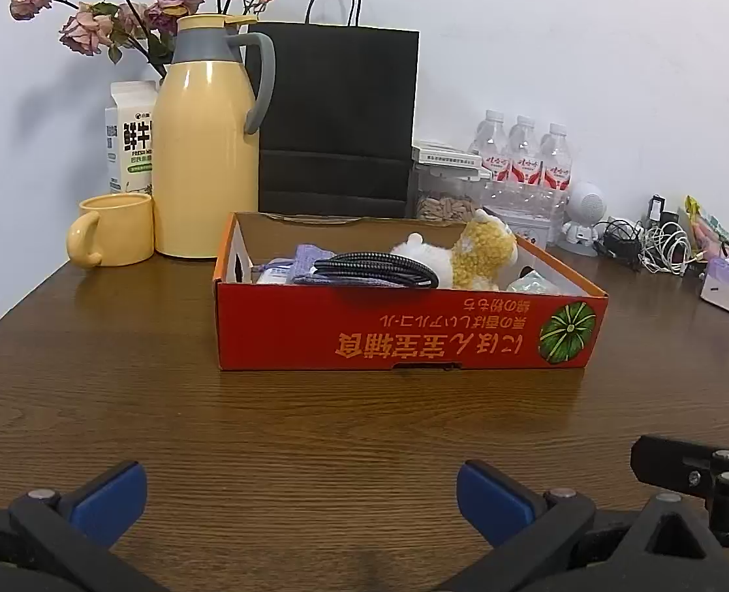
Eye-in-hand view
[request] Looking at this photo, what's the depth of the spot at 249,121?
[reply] The depth is 542 mm.
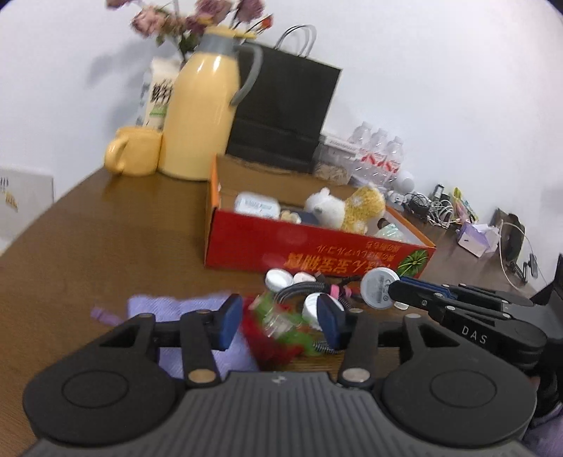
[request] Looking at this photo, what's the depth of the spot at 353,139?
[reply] The depth is 748 mm.
